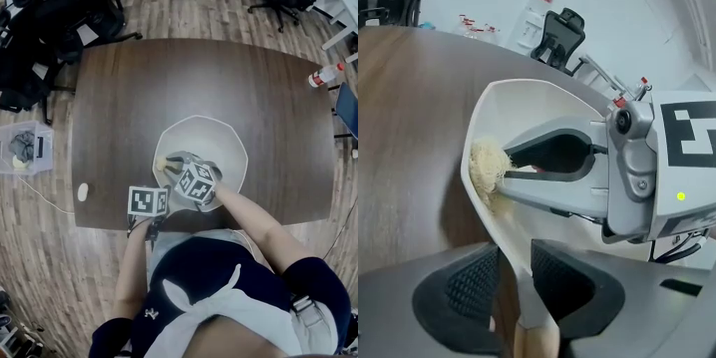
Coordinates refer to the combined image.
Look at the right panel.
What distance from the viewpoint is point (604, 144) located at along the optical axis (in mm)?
127

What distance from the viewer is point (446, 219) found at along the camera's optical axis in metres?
0.151

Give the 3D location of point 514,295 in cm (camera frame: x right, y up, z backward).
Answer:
(-2.4, -14.3, -15.8)

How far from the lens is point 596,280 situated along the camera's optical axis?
2.22 inches

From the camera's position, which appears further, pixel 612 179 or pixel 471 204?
pixel 471 204

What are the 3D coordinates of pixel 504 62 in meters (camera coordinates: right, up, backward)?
(-0.090, 0.352, -0.374)

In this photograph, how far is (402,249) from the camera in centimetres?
11.2

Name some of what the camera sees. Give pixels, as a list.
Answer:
- pan handle (533, 316)

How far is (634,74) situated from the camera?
273.1cm

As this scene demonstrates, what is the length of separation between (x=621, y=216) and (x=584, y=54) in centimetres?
306.6

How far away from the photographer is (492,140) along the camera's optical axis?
4.96 inches

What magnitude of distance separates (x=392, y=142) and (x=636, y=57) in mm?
3980

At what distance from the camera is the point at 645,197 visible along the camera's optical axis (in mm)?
93

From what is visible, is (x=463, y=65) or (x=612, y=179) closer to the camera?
(x=612, y=179)

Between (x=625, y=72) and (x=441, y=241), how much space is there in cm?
399.2

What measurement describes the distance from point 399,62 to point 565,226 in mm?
445

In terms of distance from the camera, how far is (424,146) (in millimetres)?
166

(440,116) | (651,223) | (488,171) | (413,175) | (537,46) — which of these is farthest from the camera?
(537,46)
